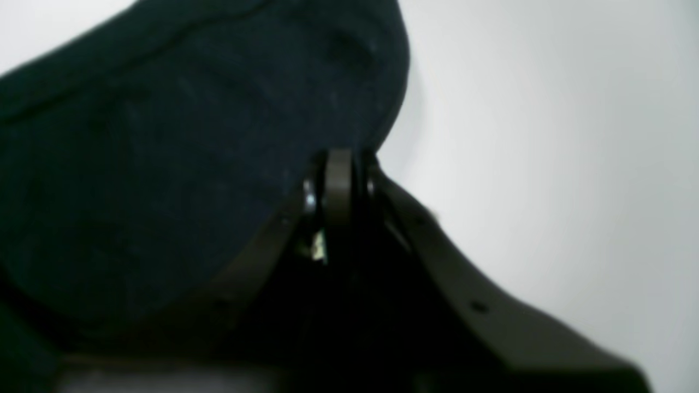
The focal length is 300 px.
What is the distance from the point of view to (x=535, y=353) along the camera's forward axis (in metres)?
0.04

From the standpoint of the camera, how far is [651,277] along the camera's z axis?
129 mm

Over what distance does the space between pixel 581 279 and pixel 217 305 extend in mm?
144

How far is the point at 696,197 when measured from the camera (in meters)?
0.13

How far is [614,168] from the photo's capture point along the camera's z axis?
13.3cm

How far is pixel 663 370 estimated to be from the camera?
0.416 ft

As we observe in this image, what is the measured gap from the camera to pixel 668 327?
128 millimetres

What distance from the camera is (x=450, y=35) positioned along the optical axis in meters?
0.14

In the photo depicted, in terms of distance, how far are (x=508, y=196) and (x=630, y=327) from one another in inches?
3.04

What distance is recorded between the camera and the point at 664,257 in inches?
5.13

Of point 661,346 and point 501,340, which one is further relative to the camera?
point 661,346

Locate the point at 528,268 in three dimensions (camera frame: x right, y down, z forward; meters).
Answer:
(0.076, 0.030, 0.127)

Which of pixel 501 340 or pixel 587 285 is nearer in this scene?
pixel 501 340

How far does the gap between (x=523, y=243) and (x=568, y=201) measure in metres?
0.03

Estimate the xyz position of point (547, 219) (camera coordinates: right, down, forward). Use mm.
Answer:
(85, 10, 129)

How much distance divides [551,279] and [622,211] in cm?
4.5

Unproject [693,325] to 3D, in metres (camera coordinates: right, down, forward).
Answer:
(0.152, 0.057, 0.129)

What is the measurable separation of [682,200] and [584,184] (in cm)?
4.8

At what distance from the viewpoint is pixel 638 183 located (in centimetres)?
13.2

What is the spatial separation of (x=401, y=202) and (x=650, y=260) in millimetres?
126
